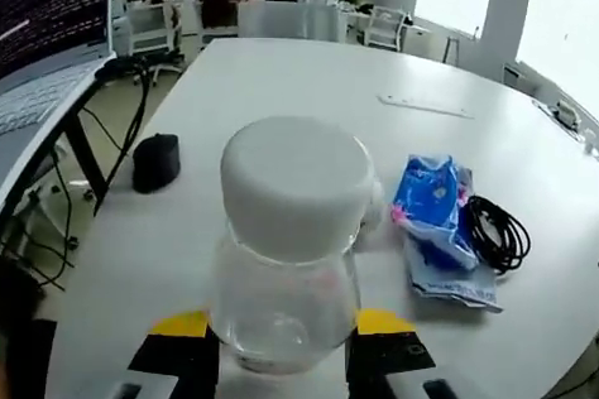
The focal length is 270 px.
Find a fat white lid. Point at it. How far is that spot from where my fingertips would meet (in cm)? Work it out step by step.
Where the fingertips would meet: at (276, 297), depth ≈ 12.4 cm
Fat white lid: at (297, 177), depth ≈ 5.2 cm
Forward = object depth - fingertip depth = 5.2 - 12.4 = -7.2 cm
Right of the fingertips ≈ 0.6 cm
Down from the fingertips ≈ -5.4 cm
Total distance = √(forward² + right² + down²) = √((-7.2)² + 0.6² + (-5.4)²) = 9.0 cm
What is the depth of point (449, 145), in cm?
40.4
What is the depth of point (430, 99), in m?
0.565
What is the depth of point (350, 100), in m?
0.497
